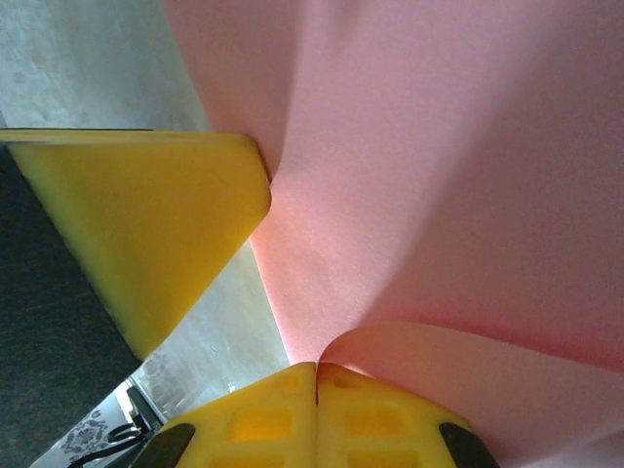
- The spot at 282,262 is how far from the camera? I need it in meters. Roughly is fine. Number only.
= 0.10
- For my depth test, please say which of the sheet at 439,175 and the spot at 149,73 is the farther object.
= spot at 149,73
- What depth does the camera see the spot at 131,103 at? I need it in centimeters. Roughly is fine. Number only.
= 14
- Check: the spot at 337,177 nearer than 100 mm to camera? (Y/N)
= Y
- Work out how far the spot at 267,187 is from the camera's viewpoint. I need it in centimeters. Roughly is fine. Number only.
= 9
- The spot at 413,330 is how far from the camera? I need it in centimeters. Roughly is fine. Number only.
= 8
